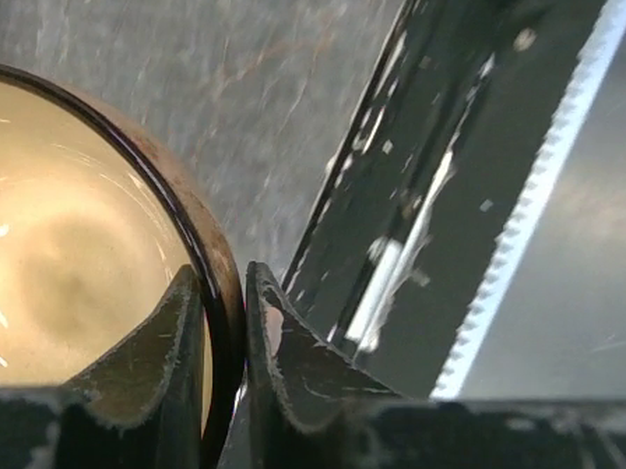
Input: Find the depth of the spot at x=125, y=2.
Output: Depth: 43.4 cm.
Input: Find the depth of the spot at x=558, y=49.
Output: Depth: 40.4 cm.
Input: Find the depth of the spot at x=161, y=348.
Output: Depth: 9.1 cm.
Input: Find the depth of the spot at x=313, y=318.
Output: Depth: 41.9 cm.
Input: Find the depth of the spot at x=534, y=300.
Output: Depth: 40.7 cm.
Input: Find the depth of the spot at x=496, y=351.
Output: Depth: 40.8 cm.
